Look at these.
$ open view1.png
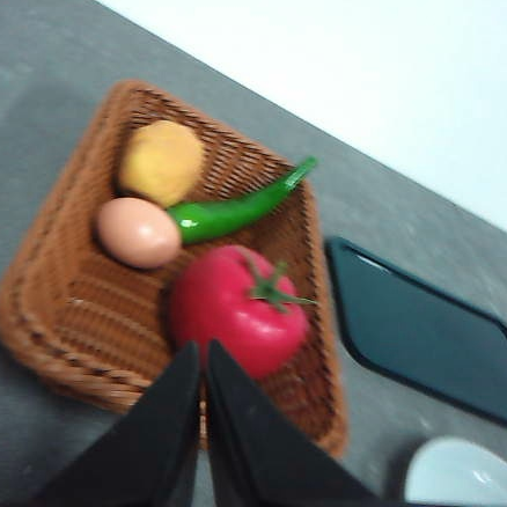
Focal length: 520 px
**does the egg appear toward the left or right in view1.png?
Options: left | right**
left

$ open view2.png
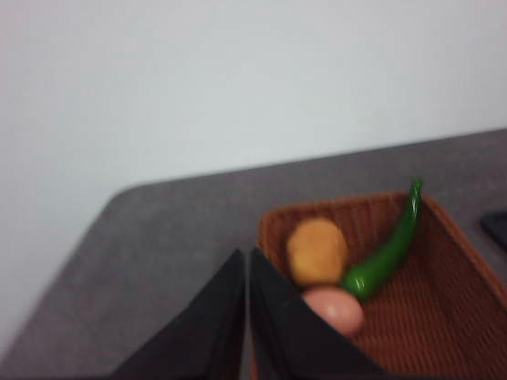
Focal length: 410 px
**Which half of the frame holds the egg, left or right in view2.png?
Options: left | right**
right

